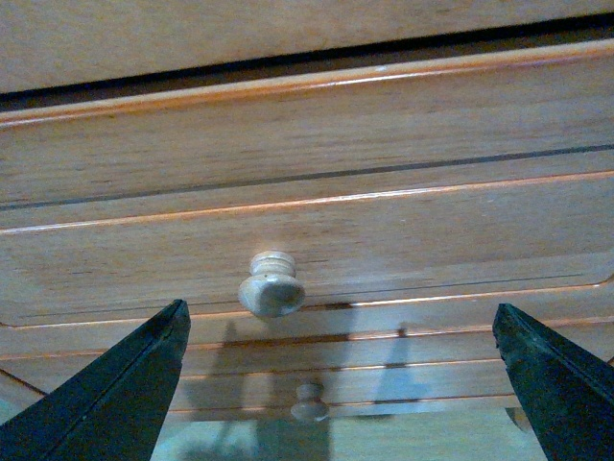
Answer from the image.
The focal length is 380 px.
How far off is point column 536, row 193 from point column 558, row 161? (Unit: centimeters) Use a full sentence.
The vector from point column 558, row 161 to point column 536, row 193 has a length of 1.2 cm.
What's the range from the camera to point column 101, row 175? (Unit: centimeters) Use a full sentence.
Along the camera's viewing axis, point column 101, row 175 is 10.6 cm out.
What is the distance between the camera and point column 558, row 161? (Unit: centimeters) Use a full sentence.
Seen from the camera, point column 558, row 161 lies at a depth of 10.6 cm.
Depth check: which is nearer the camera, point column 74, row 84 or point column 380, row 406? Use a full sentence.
Comparing point column 74, row 84 and point column 380, row 406, the smaller distance from the camera belongs to point column 74, row 84.
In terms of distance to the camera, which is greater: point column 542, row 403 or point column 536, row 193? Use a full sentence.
Looking at point column 542, row 403 and point column 536, row 193, the one further back is point column 536, row 193.
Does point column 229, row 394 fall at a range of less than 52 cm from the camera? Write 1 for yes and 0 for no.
1
